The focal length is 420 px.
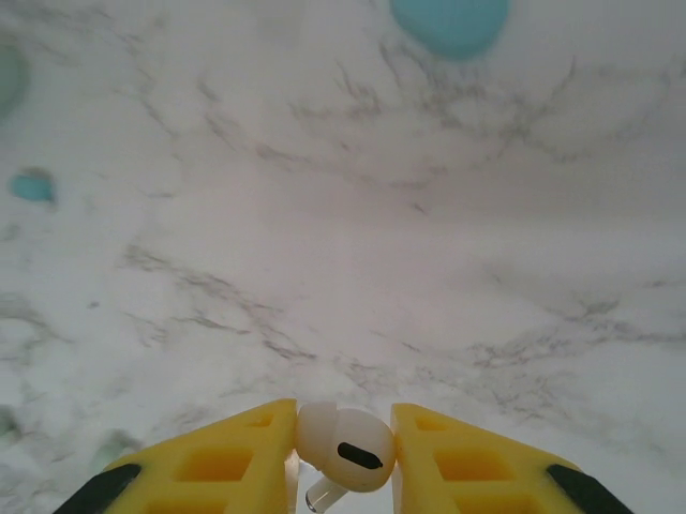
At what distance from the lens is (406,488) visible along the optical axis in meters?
0.07

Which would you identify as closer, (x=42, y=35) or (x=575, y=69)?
(x=575, y=69)

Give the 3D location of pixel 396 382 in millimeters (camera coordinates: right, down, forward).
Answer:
(27, 63, 217)

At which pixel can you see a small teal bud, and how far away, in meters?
(30, 184), 0.246 meters

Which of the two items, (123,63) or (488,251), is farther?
(123,63)

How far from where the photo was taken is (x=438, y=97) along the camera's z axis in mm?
211

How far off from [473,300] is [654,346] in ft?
0.28

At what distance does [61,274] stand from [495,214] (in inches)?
9.82

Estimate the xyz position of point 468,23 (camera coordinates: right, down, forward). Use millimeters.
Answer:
(55, -105, 185)

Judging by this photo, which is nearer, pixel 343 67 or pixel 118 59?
pixel 343 67

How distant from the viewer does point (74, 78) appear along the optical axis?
248mm

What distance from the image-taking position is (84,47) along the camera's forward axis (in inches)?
9.72

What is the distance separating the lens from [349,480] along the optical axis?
0.276 feet

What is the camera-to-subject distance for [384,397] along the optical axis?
0.22 meters

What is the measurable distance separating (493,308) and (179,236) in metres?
0.17

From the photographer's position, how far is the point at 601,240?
19.9 centimetres

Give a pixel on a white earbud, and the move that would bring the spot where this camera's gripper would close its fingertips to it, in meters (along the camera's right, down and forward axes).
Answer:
(345,448), offset (0.000, 0.002, -0.010)

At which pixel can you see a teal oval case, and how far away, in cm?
(450, 21), 18.6 cm

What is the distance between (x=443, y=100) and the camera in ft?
0.69

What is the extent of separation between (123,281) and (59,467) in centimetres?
12.2
